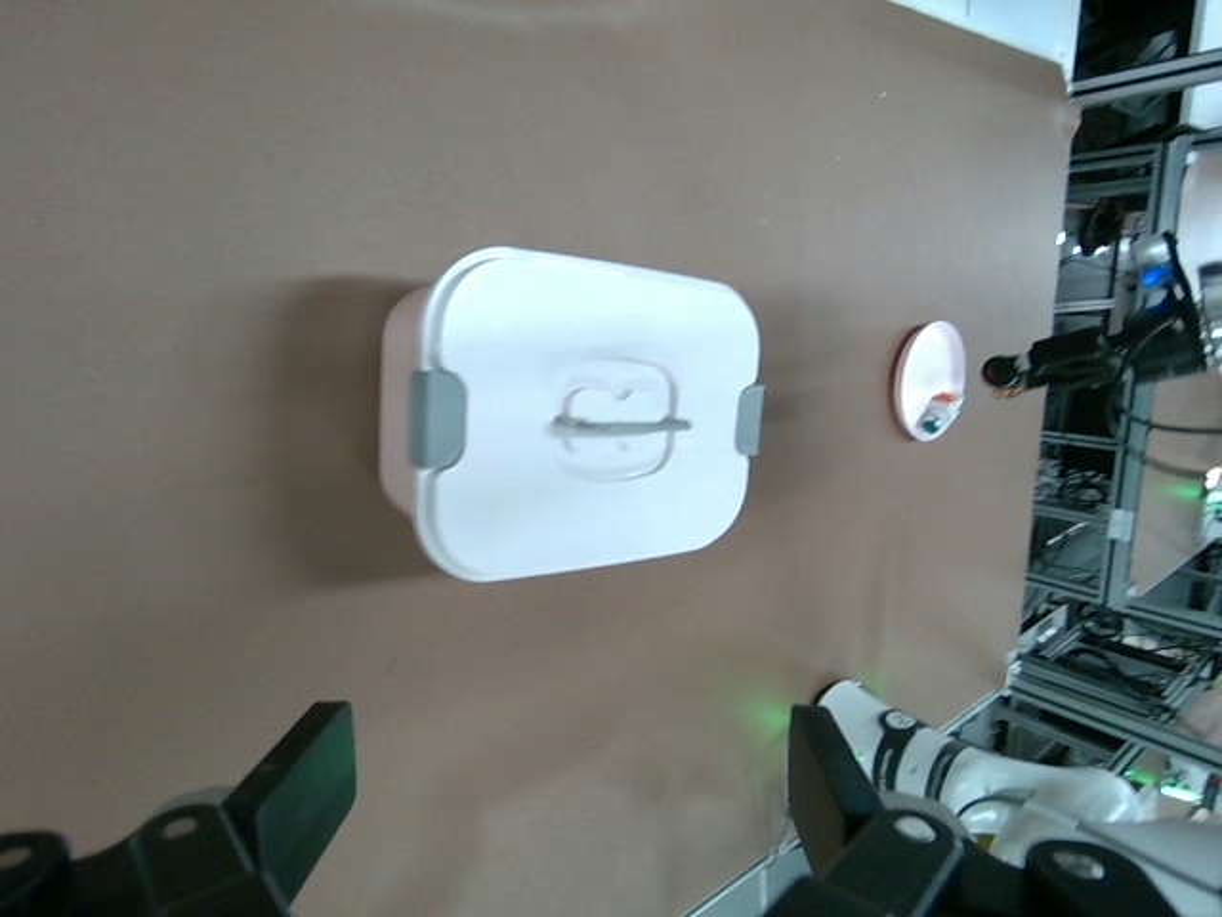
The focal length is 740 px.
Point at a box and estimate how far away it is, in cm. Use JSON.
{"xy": [583, 411], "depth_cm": 56.2}
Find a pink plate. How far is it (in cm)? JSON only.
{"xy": [930, 381], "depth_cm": 112.9}
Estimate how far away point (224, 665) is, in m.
0.575
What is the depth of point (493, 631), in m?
0.725
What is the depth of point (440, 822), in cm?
72.1
